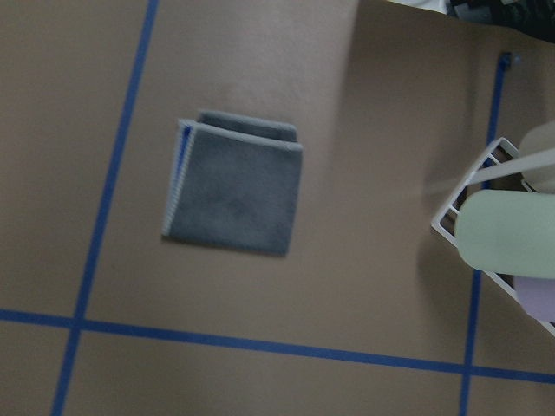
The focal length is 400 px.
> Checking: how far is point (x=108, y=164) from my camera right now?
about 15.3 inches
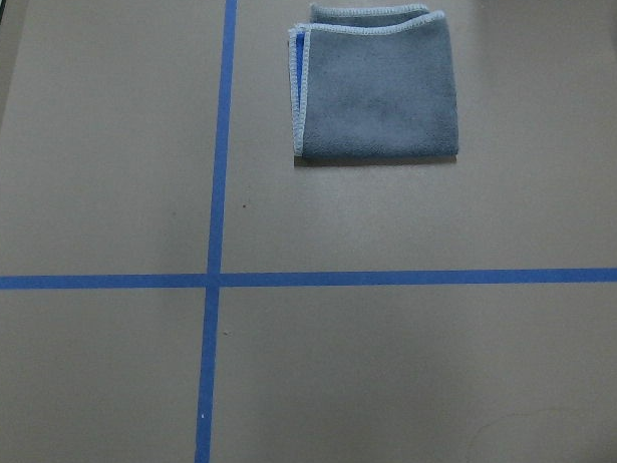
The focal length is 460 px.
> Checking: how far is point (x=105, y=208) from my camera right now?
about 14.1 inches
